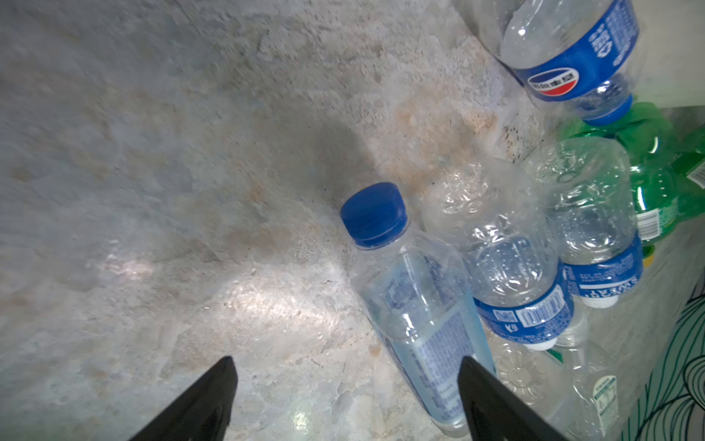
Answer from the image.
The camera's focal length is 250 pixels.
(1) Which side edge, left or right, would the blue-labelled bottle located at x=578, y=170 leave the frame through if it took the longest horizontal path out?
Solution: left
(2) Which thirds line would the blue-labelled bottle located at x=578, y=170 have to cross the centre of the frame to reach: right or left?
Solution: left
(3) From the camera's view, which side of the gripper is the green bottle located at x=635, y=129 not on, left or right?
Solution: left
